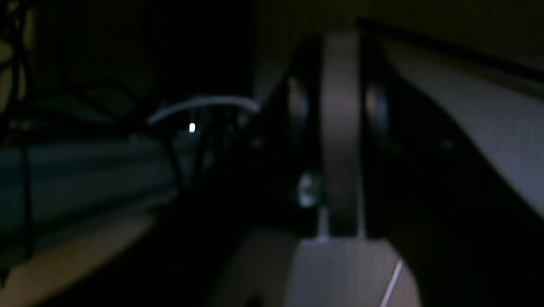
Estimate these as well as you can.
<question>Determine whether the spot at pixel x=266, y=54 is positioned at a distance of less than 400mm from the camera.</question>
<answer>Nope.</answer>
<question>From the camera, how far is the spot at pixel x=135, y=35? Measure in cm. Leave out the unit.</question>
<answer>56.1</answer>
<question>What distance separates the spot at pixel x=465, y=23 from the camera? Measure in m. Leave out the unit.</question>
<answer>0.513</answer>
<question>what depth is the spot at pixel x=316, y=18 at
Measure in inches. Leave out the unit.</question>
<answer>21.0</answer>
